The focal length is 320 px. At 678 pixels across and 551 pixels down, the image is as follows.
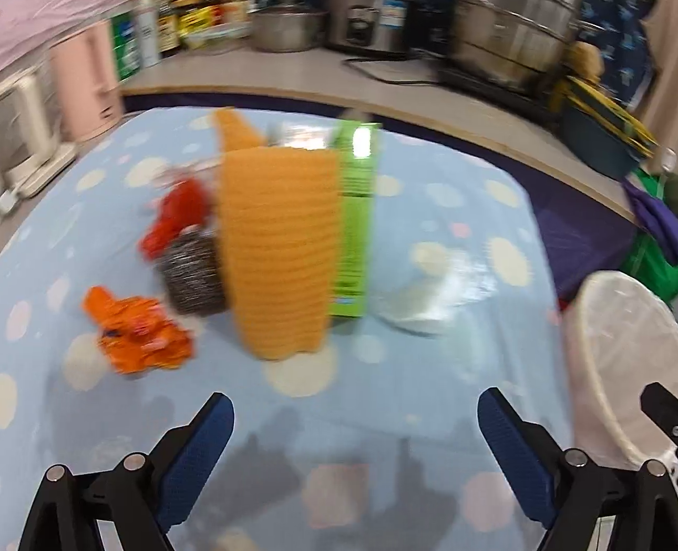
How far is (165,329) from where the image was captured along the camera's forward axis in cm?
18.6

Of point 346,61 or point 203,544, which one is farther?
point 346,61

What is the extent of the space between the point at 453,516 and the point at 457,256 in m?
0.20

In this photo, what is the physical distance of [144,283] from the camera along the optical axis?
24.6 centimetres

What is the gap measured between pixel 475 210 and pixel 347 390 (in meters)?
0.27

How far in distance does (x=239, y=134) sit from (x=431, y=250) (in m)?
0.21

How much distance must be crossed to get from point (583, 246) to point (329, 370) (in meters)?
0.71

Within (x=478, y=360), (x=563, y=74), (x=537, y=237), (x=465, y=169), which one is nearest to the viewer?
(x=478, y=360)

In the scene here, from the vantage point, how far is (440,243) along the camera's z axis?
0.31 meters

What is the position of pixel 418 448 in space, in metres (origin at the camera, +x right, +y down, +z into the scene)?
(0.053, 0.116, 0.191)

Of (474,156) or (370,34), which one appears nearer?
(474,156)

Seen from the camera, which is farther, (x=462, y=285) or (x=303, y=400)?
(x=462, y=285)

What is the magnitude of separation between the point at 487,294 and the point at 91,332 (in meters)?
0.36

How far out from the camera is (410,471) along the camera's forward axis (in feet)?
0.59

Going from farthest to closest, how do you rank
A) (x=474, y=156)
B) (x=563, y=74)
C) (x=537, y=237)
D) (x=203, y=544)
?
(x=563, y=74), (x=474, y=156), (x=537, y=237), (x=203, y=544)

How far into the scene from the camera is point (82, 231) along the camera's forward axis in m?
0.28

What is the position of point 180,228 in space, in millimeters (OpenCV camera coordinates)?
(-143, -44, 266)

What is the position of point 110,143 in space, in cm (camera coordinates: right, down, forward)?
(-36.9, -21.9, 39.3)

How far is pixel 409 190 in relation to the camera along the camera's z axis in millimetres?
357

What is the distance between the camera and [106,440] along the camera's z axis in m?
0.16

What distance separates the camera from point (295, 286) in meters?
0.19

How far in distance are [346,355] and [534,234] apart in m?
0.30

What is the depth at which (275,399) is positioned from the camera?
20.3cm
